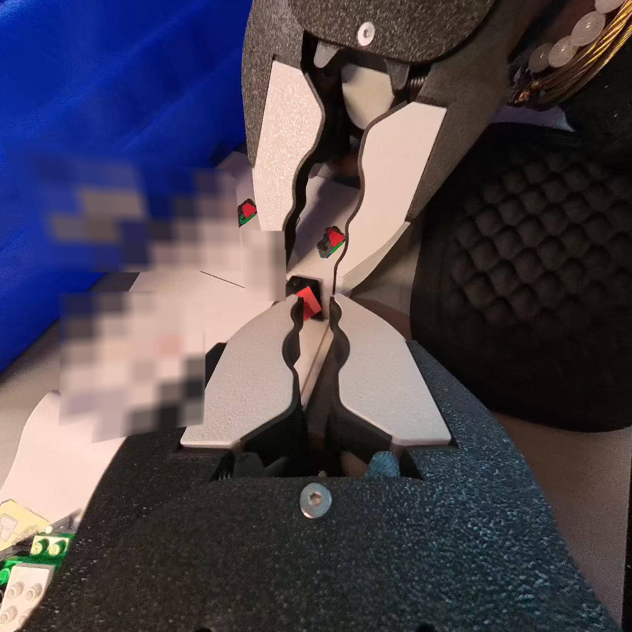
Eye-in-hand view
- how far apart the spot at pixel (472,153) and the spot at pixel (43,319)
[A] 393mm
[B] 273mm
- [B]
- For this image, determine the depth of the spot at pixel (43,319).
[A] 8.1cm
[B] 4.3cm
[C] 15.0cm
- [C]
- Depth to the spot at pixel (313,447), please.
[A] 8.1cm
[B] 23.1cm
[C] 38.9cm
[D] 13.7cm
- [D]
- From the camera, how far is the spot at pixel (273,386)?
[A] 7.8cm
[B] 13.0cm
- [A]
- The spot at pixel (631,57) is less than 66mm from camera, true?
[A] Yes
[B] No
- [B]
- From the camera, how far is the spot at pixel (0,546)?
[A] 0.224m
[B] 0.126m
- [B]
